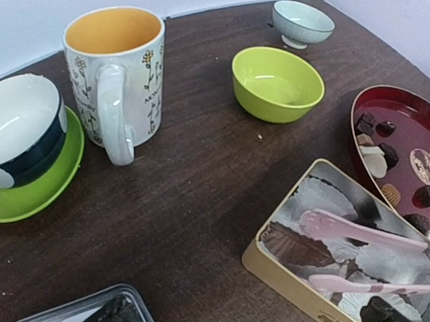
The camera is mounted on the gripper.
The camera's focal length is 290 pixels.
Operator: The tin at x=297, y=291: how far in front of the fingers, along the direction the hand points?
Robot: 87 mm.
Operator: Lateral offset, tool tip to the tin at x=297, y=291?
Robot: Right 39 mm.
